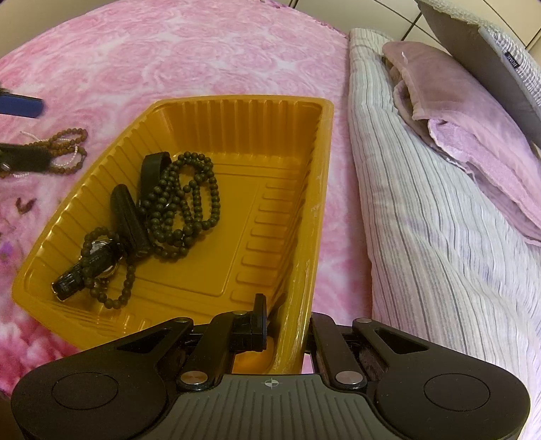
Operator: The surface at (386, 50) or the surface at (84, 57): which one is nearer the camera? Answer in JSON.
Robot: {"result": "surface at (84, 57)"}
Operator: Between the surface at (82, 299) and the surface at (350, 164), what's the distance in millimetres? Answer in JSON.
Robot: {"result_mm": 391}
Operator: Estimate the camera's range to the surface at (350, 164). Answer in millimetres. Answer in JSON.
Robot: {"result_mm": 399}
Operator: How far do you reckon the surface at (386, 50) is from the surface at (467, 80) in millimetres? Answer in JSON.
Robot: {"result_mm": 319}
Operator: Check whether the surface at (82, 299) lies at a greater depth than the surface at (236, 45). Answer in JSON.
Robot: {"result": false}
